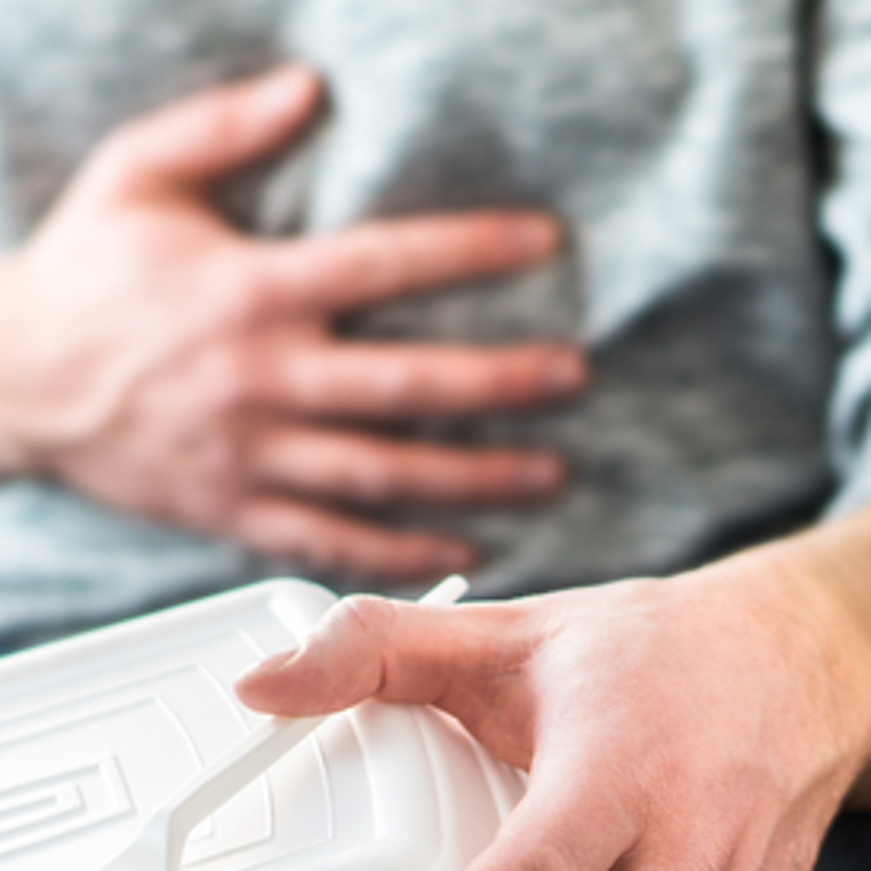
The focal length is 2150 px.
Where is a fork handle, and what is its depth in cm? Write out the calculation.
Position in the image: (260, 751)
Edge pixels: (170, 827), (467, 582)
Span in pixels = sqrt((467 - 170)^2 + (827 - 582)^2) = 385 px
True span ≈ 10.0 cm
Depth = focal length * true span / span in pixels = 2150 * 10.0 / 385 = 55.8 cm
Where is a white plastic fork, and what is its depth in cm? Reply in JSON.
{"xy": [173, 827], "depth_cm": 54.3}
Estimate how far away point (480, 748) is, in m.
0.588
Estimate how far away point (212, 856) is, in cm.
55.8
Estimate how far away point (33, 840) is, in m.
0.573
